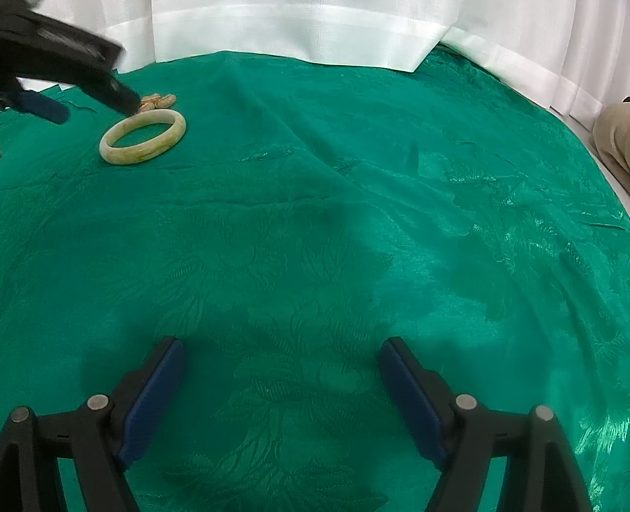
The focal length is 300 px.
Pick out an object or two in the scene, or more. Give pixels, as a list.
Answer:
- bangle (143, 137)

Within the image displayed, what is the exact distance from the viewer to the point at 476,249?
0.156 meters

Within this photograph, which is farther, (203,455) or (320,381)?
(320,381)

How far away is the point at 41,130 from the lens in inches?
9.48

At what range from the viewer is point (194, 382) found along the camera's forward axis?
10.0 cm

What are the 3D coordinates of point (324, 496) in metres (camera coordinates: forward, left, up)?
(0.079, -0.006, -0.082)

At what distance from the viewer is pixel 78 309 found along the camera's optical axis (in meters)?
0.110

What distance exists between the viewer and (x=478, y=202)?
18.3 centimetres

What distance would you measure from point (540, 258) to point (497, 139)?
166mm

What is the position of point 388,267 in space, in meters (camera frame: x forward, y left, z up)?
(0.142, -0.036, -0.005)

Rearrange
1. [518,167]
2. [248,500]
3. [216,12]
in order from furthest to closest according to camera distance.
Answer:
[216,12]
[518,167]
[248,500]

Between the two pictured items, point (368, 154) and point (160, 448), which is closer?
point (160, 448)

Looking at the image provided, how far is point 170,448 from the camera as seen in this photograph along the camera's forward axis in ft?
0.271

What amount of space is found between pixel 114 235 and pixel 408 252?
16.0 centimetres

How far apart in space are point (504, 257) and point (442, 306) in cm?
6.2

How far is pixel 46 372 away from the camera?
0.285 feet

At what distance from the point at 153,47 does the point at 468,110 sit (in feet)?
1.536

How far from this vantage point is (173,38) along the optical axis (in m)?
0.339
